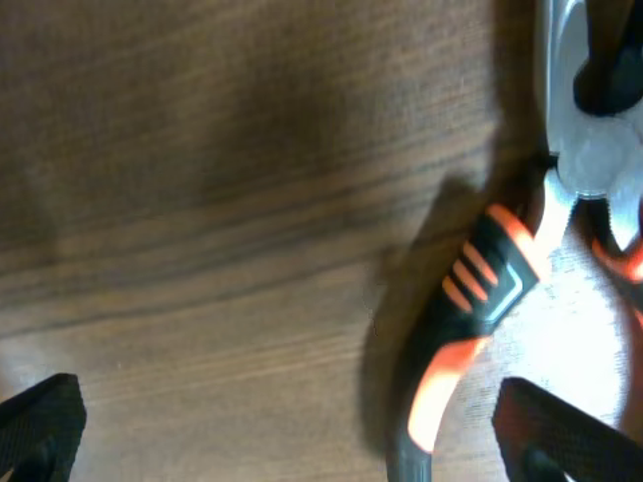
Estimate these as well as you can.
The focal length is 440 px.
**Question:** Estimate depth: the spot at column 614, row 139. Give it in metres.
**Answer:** around 0.094 m

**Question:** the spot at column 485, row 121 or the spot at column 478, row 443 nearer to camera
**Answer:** the spot at column 485, row 121

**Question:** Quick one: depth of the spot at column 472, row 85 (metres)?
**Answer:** around 0.104 m

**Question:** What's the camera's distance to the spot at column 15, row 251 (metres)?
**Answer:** around 0.121 m

